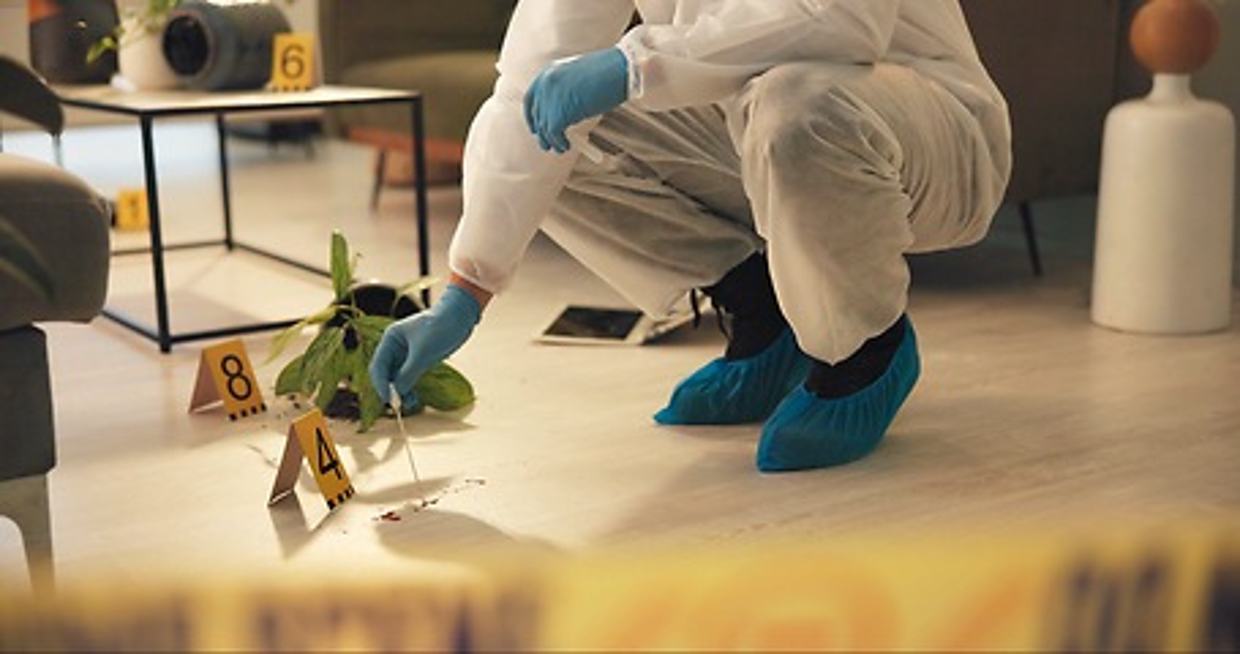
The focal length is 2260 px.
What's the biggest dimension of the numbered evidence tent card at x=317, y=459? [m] That's around 0.124 m.
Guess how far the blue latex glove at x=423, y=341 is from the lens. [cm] It's roughly 299.6 cm from the lens.
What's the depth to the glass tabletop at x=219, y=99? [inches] That's 156.1 in.
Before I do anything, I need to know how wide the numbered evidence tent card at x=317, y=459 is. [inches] Just about 3.4 in.
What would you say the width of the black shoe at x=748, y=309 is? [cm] About 9.3 cm, judging by the image.
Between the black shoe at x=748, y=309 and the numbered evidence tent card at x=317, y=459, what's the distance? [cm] 72.1 cm or so.
